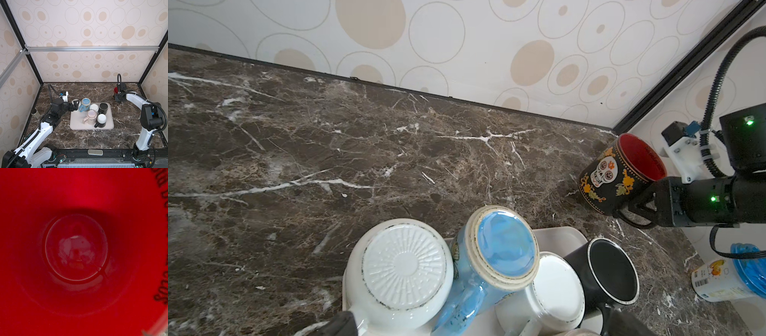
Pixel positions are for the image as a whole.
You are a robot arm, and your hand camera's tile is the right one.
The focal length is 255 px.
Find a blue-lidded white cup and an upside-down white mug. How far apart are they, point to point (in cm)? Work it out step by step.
Blue-lidded white cup: pixel (738, 281), depth ≈ 45.2 cm
Upside-down white mug: pixel (403, 265), depth ≈ 22.5 cm
Difference across the image ≈ 53.3 cm
Depth difference = 45.2 − 22.5 = 22.7 cm
Distance = √(difference across the image² + depth difference²) = √(53.3² + 22.7²) = 57.9 cm
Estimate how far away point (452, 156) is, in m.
0.45
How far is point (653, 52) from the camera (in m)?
0.64
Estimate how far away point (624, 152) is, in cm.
46.1
